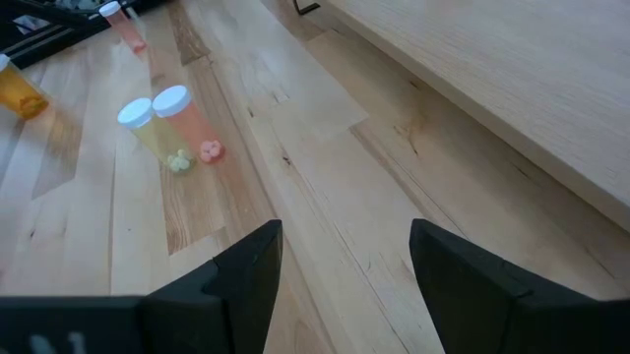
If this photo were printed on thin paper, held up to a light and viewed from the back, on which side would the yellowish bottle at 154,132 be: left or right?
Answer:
right
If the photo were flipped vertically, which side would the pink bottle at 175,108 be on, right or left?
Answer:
left
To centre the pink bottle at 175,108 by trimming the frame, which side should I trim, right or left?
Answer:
right
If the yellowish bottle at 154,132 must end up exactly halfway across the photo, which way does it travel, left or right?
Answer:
right
